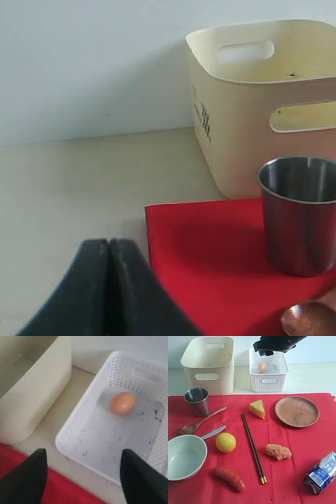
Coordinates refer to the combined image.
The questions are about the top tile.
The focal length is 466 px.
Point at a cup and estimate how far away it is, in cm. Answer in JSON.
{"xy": [306, 212], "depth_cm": 34.5}
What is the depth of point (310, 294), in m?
0.358
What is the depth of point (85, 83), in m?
0.649
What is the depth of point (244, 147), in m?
0.456
